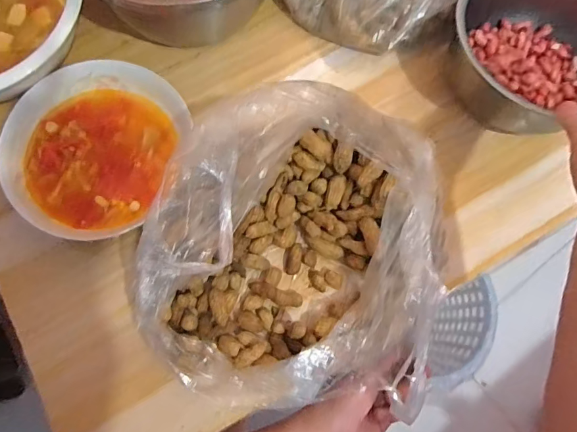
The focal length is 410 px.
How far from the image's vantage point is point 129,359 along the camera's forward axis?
0.35 metres

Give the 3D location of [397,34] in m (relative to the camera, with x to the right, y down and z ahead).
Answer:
(0.109, -0.187, 0.442)

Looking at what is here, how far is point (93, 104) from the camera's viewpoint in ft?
1.29

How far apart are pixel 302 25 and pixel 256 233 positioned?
0.25 meters

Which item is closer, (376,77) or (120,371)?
(120,371)

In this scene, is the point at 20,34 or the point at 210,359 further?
the point at 20,34

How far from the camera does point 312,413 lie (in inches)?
14.28

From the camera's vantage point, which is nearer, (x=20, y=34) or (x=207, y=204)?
(x=207, y=204)

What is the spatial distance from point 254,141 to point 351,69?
0.18 meters

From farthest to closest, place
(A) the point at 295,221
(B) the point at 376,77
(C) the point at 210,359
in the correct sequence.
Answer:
(B) the point at 376,77 > (A) the point at 295,221 > (C) the point at 210,359

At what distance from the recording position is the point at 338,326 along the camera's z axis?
345mm

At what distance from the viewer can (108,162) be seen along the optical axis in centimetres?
37.8

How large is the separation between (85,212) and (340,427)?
0.30 metres

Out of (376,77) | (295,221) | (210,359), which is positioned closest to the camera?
(210,359)

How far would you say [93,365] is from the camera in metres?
0.35

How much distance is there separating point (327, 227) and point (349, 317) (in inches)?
3.11

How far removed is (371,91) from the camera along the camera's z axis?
44.9cm

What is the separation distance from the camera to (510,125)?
432mm

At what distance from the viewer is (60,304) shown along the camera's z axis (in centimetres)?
35.7

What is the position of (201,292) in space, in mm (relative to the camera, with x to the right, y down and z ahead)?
(-80, 70, 361)

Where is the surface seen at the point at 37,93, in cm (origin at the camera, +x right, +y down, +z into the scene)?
(-24.9, -12.1, 37.4)

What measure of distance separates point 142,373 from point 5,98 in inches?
11.41

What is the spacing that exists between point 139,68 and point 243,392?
1.060 ft
